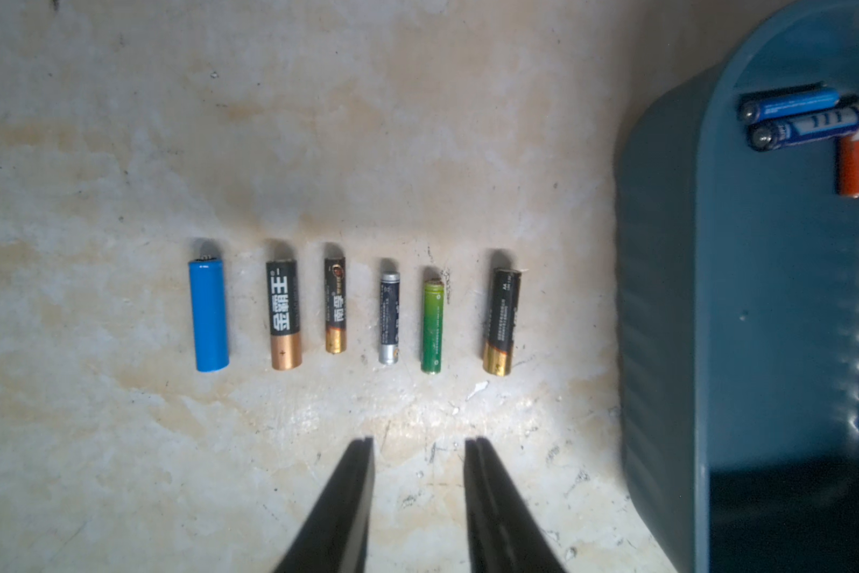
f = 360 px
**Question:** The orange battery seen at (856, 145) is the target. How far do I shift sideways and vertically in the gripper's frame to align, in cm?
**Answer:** 21cm right / 5cm up

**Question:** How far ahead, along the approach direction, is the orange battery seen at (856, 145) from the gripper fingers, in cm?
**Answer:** roughly 12cm

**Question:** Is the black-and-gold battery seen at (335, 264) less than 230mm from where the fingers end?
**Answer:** yes

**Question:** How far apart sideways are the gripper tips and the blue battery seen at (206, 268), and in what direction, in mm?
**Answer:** 100mm left

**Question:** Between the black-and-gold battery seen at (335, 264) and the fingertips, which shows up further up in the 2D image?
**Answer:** the black-and-gold battery seen at (335, 264)

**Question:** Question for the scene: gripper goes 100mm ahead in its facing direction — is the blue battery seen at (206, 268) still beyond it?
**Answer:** no

